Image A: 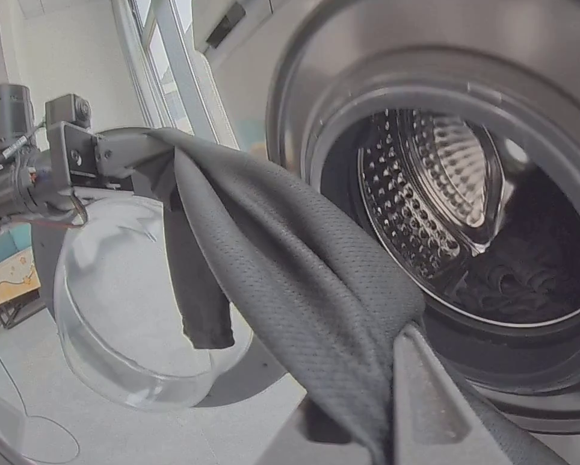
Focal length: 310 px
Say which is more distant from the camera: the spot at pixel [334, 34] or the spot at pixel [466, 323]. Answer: Looks like the spot at pixel [466, 323].
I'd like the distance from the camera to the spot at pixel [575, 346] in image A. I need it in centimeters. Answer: 19.3 cm.
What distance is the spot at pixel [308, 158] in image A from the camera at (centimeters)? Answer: Roughly 31.8 cm from the viewpoint.
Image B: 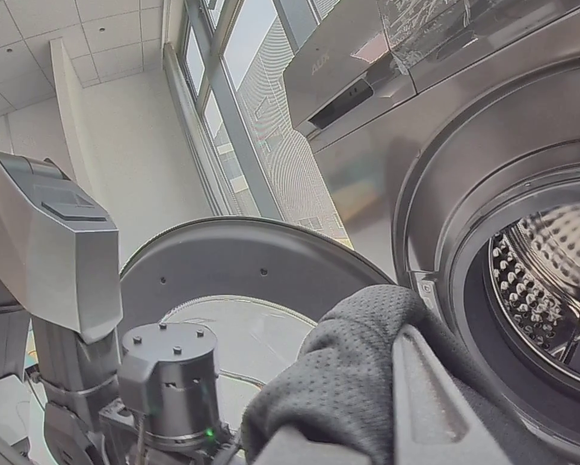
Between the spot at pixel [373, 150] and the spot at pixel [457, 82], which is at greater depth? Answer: The more distant is the spot at pixel [373, 150].
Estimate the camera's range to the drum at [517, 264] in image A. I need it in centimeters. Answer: That's 31.7 cm.
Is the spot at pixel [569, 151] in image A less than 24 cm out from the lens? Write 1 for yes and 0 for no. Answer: 1
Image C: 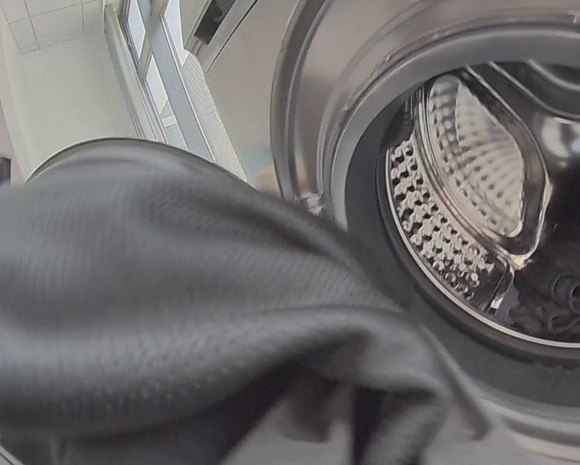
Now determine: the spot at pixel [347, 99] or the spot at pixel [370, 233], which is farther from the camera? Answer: The spot at pixel [370, 233] is the farther one.
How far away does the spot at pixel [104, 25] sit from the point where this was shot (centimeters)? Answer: 298.9 cm from the camera.
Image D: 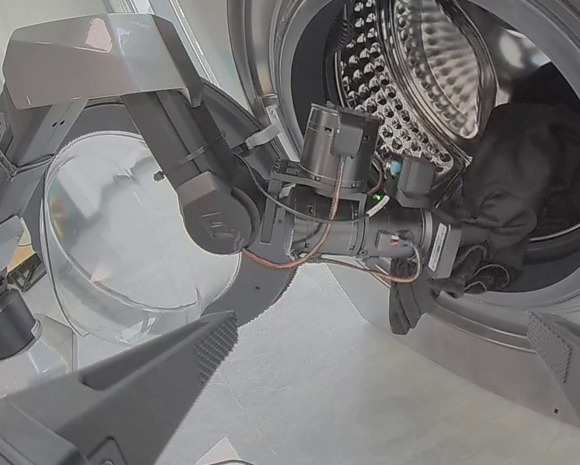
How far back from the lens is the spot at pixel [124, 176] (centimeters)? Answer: The camera is 38.0 cm from the spot at pixel [124, 176].
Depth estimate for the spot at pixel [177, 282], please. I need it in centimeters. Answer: I'd estimate 48.6 cm.
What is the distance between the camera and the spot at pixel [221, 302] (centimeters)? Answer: 49.1 cm, roughly.
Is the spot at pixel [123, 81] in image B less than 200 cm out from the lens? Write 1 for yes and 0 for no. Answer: 0
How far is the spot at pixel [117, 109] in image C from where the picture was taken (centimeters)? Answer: Approximately 323.2 cm.
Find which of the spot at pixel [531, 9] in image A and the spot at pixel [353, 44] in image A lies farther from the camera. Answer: The spot at pixel [353, 44] in image A is farther.
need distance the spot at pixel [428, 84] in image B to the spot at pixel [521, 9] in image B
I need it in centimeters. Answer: roughly 8.7 cm
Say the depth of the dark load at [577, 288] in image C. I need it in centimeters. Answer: Somewhere near 22.9 cm.
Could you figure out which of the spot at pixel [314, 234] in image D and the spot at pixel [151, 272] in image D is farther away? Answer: Probably the spot at pixel [151, 272] in image D.
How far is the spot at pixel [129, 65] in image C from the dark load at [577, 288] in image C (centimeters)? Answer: approx 393.3 cm
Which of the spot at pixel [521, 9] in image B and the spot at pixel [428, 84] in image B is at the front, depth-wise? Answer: the spot at pixel [521, 9] in image B
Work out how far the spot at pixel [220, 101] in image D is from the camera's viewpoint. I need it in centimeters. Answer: About 32.7 cm from the camera.
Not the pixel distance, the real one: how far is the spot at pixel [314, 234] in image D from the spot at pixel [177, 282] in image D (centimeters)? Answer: Straight line: 32.4 cm.
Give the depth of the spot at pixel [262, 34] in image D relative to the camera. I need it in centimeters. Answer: Approximately 24.9 cm.
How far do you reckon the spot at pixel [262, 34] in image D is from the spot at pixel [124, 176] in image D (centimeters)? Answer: About 24.7 cm, straight-line.
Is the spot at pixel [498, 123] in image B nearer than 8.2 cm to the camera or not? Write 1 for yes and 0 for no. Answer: 0
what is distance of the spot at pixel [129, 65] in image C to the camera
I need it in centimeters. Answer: That's 304.1 cm.
